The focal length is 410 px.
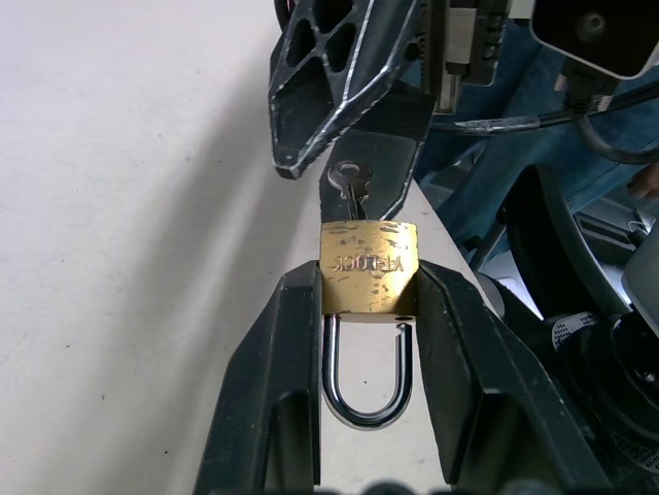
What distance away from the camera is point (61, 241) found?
168 mm

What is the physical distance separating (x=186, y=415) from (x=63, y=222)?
3.91 inches

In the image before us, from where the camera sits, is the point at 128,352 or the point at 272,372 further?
the point at 128,352

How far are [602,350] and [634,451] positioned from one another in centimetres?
7.4

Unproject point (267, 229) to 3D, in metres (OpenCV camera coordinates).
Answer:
(-0.033, -0.010, 0.213)

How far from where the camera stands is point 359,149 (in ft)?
0.406

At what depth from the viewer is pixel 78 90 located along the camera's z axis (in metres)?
0.223

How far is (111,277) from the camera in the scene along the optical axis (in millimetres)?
167

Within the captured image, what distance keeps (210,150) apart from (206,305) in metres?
0.102

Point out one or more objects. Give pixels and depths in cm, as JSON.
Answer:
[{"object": "brass padlock", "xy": [370, 266], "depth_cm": 9.1}]

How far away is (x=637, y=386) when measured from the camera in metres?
0.301

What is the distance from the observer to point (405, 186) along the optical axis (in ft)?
0.381

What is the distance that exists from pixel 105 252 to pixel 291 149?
12.9 cm

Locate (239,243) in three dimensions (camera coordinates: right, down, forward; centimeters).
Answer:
(-4.5, -0.3, 20.2)

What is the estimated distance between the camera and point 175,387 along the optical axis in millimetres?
151

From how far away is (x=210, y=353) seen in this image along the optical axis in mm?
163

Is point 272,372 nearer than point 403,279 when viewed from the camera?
Yes

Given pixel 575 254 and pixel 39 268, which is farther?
pixel 575 254
